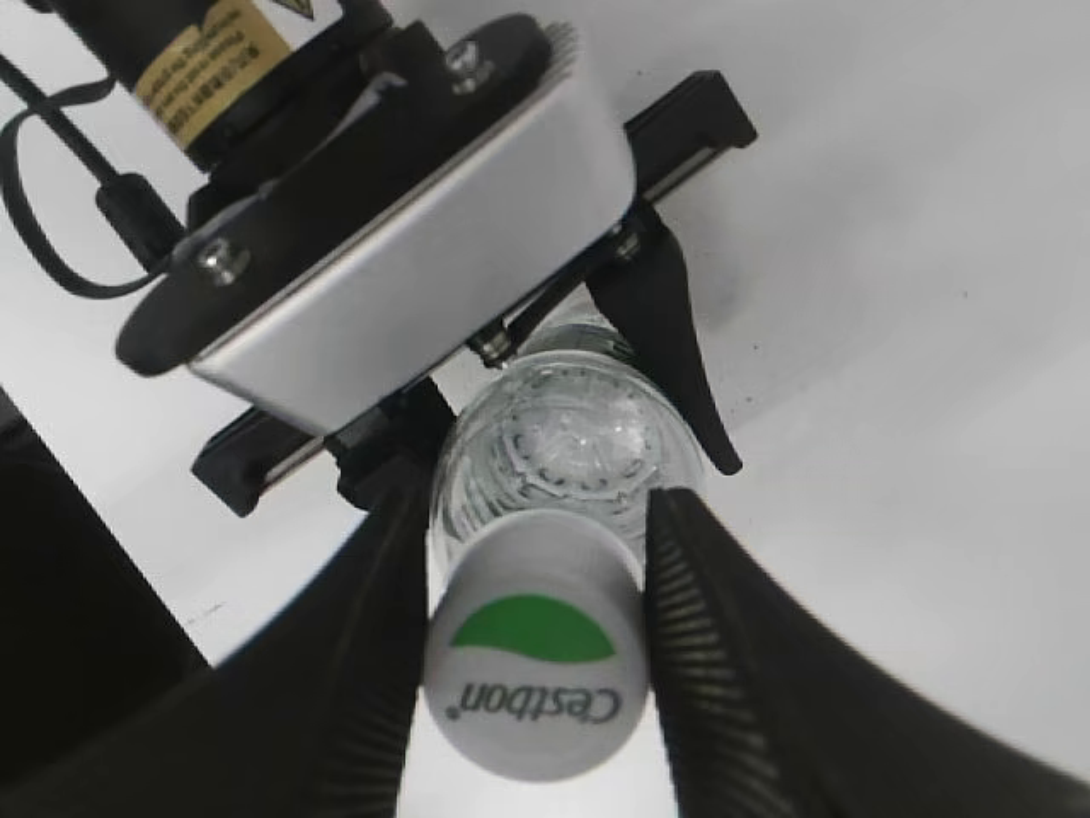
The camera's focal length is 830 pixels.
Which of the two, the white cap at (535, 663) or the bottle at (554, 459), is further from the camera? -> bottle
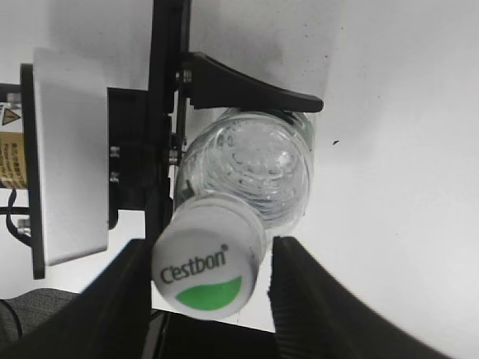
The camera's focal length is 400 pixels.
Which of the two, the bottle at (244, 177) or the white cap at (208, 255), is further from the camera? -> bottle
